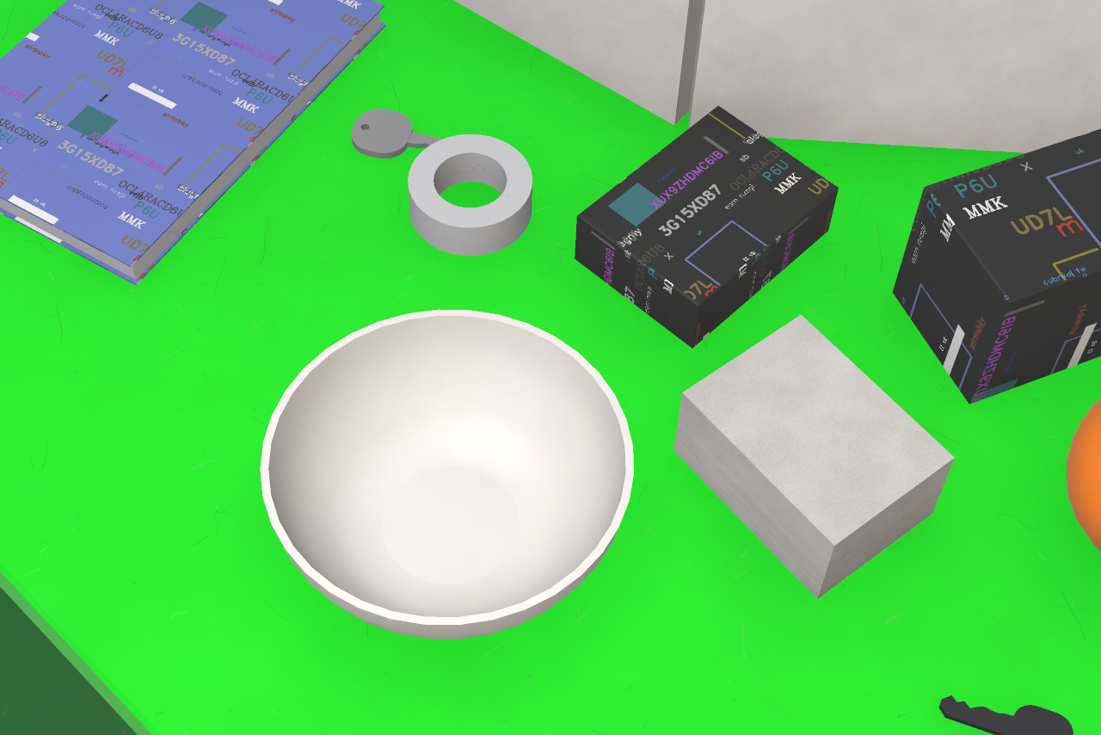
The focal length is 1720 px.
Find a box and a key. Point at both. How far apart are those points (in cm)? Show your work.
Box: at (704, 225), depth ≈ 72.5 cm
Key: at (386, 134), depth ≈ 78.6 cm
Offset in the image plane ≈ 14.7 cm
Depth offset = 78.6 - 72.5 = 6.1 cm
Distance = √(offset in the image plane² + depth offset²) = √(14.7² + 6.1²) = 15.9 cm
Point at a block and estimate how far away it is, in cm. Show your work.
Location: (810, 454)
Opposite edges: (726, 364), (896, 539)
Size in the image = √((896 - 726)² + (539 - 364)²) = 244 px
True size ≈ 9.4 cm
Depth = focal length × true size / size in the image = 1720 × 9.4 / 244 = 66.3 cm
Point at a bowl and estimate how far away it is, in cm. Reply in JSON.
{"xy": [447, 472], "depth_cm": 68.1}
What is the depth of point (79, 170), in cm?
75.6
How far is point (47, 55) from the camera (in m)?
0.797
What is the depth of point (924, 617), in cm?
65.4
